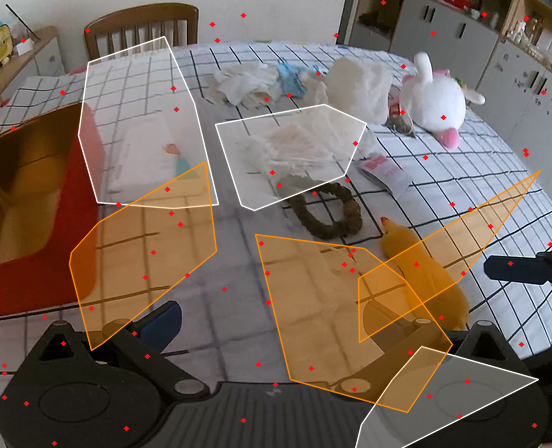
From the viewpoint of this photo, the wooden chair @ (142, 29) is 806 millimeters away.
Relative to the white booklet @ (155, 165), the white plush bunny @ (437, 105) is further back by 92 millimeters.
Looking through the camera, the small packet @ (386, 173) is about 267 millimeters away.
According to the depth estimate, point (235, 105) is 327 millimeters from the camera.
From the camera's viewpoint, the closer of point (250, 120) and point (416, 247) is point (416, 247).
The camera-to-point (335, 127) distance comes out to 263 millimeters.
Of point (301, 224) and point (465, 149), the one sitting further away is point (465, 149).
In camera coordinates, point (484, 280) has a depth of 212 millimeters.
